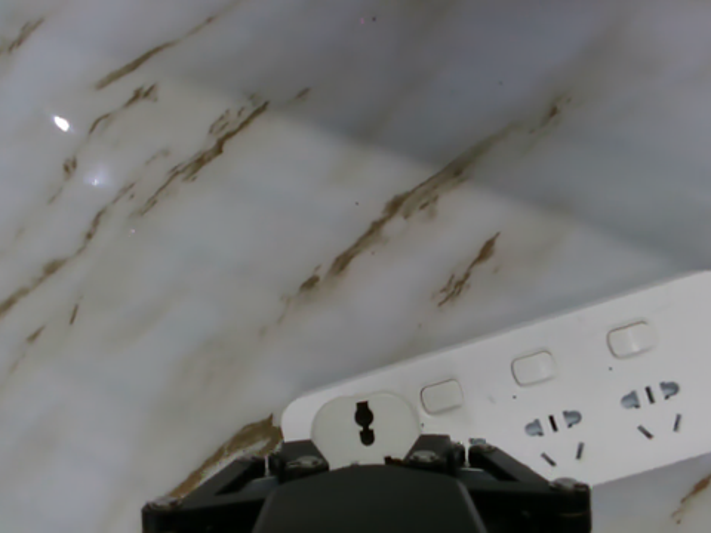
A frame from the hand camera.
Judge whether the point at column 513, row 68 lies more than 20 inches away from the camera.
No.
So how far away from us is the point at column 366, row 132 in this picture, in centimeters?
33.8
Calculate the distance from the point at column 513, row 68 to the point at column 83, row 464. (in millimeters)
298
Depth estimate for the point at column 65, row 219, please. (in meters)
0.360
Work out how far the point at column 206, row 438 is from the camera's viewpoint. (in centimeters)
34.4
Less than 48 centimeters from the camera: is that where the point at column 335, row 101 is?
Yes.
